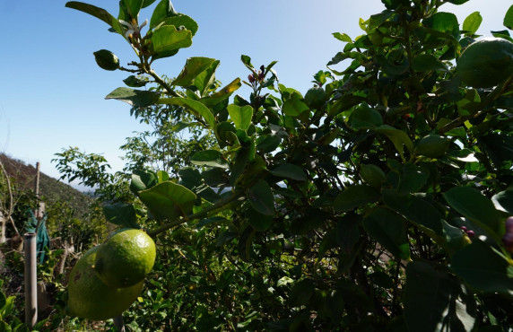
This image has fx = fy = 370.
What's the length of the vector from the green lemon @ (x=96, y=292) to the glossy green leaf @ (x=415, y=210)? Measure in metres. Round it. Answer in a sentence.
From the green lemon @ (x=96, y=292) to the glossy green leaf @ (x=415, y=210) it is 0.37 metres.

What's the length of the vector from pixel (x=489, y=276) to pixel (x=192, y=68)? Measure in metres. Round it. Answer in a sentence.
From pixel (x=489, y=276) to pixel (x=192, y=68) it is 0.42 metres.

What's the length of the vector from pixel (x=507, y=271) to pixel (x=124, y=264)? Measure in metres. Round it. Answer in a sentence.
From pixel (x=507, y=271) to pixel (x=124, y=264) it is 0.36 metres.

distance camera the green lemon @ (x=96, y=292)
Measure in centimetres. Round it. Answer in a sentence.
The depth of the green lemon @ (x=96, y=292) is 42 centimetres.

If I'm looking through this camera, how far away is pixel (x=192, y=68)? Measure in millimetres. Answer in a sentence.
Pixel (x=192, y=68) lies at roughly 514 millimetres from the camera.

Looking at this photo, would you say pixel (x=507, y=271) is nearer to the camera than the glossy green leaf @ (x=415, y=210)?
Yes

